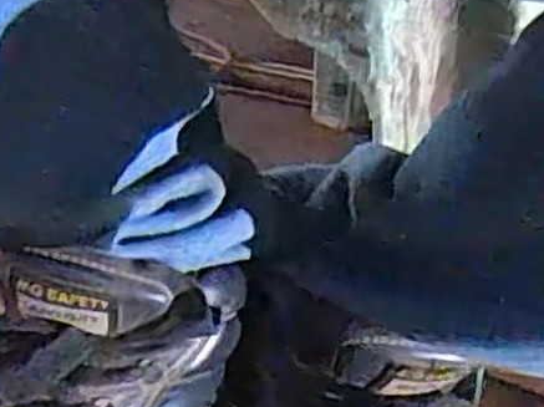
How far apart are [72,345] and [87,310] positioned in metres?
0.018

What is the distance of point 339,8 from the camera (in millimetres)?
460

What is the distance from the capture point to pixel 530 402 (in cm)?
58.2

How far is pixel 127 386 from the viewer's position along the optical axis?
0.352 m

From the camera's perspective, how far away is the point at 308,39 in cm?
48.2

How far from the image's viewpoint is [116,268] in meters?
0.326

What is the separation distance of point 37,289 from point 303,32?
0.736ft

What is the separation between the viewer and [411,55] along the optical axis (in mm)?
474

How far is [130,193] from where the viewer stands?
318 millimetres

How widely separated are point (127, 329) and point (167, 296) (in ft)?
0.070

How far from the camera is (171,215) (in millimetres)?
328

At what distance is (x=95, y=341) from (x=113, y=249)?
0.047m

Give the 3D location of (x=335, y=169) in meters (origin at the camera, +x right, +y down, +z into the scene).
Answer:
(0.030, -0.016, 0.428)

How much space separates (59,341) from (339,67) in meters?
0.219

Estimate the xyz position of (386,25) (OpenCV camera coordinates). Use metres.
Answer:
(0.057, -0.089, 0.454)

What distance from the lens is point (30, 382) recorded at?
0.334 meters

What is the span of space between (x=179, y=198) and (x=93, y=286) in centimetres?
4.6

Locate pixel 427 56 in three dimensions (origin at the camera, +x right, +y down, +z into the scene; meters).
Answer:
(0.083, -0.078, 0.484)
